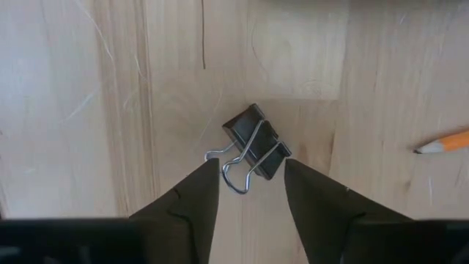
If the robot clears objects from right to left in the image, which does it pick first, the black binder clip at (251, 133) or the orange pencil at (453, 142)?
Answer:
The orange pencil.
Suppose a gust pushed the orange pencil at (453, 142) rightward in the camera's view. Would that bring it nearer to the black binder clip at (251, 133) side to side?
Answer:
No.
